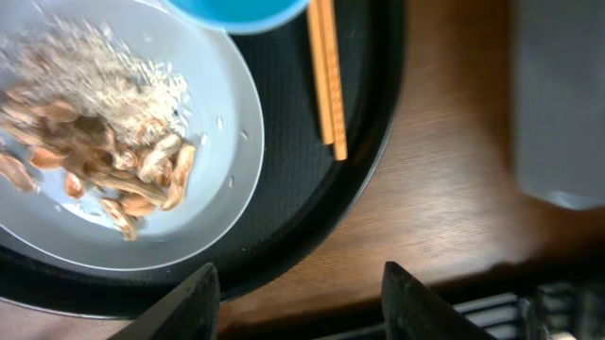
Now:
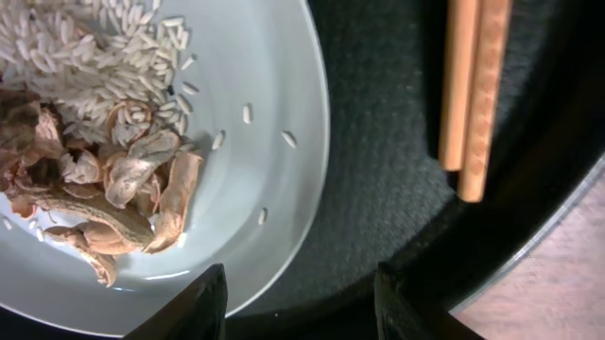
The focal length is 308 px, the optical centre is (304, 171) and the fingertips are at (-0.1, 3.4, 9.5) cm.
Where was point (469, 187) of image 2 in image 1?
[338, 151]
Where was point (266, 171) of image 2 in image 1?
[231, 155]
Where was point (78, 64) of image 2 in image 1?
[128, 101]
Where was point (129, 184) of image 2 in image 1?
[153, 167]
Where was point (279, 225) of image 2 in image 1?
[241, 186]
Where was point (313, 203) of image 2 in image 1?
[260, 167]
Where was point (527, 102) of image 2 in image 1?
[359, 108]
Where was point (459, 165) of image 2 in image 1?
[332, 141]
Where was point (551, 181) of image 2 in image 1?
[373, 145]
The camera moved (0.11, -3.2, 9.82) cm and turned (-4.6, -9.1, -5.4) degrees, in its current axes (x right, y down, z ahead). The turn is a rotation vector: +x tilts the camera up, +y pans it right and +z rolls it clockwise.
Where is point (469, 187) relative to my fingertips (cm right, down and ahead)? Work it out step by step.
In image 1: (338, 151)
Lens distortion: small
With the camera's turn undone = (338, 151) rotated by (4.6, 9.1, 5.4) degrees = (392, 131)
Parallax in x = 392 - 469 = -77 px
Pixels from centre = 392 - 304 = 88 px
Depth = (focal length * move right - pixels from centre * move ahead) / parallax = (308 * 0.11 - 88 * 9.82) / (-77) = (33.88 - 864.16) / (-77) = -830.28 / (-77) = 10.8 cm
Right of the camera = (x - centre x) * depth / focal length = (469 - 304) * 10.8 / 308 = 5.8 cm
Down from the camera = (y - centre y) * depth / focal length = (187 - 171) * 10.8 / 308 = 0.6 cm
Offset = (right, down, depth) - fingertips = (5.8, 0.6, 10.8) - (-0.1, 3.4, 9.5) = (5.9, -2.8, 1.3) cm
Between the fingers? no
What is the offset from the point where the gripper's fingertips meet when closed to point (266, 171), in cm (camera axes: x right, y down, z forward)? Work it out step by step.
In image 1: (231, 155)
Lens distortion: small
With the camera's turn undone = (231, 155) rotated by (4.6, 9.1, 5.4) degrees = (284, 126)
Parallax in y = 126 - 171 = -45 px
Pixels from centre = 126 - 171 = -45 px
Depth = (focal length * move down - pixels from centre * move ahead) / parallax = (308 * (-3.2) - (-45) * 9.82) / (-45) = (-985.6 - (-441.9)) / (-45) = -543.7 / (-45) = 12.1 cm
Right of the camera = (x - centre x) * depth / focal length = (266 - 304) * 12.1 / 308 = -1.5 cm
Down from the camera = (y - centre y) * depth / focal length = (171 - 171) * 12.1 / 308 = 0.0 cm
Offset = (right, down, depth) - fingertips = (-1.5, 0.0, 12.1) - (-0.1, 3.4, 9.5) = (-1.4, -3.4, 2.6) cm
Between the fingers? no
